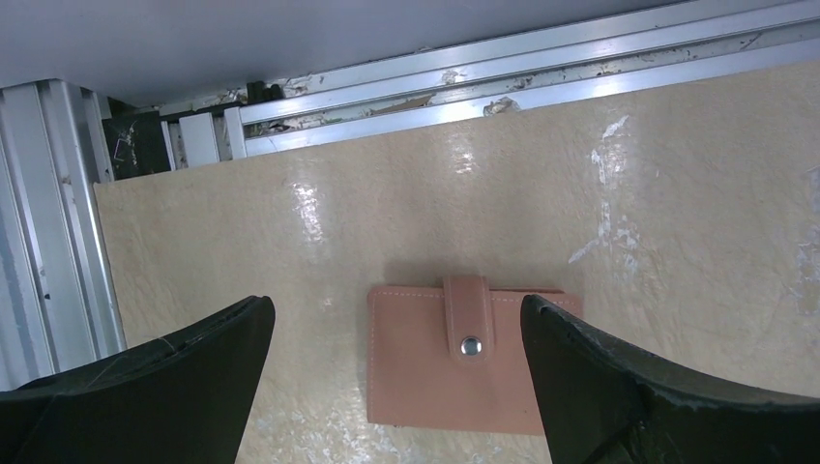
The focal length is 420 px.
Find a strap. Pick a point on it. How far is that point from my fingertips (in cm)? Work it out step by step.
Where the fingertips would meet: at (394, 306), depth ≈ 14.8 cm
Strap: at (468, 304), depth ≈ 19.9 cm
Ahead = object depth - fingertip depth = 19.9 - 14.8 = 5.1 cm
Right of the fingertips ≈ 3.3 cm
Down from the fingertips ≈ 0.8 cm
Straight-line distance = √(ahead² + right² + down²) = √(5.1² + 3.3² + 0.8²) = 6.1 cm
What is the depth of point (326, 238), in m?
0.227
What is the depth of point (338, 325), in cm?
23.1
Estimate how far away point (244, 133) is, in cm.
24.6
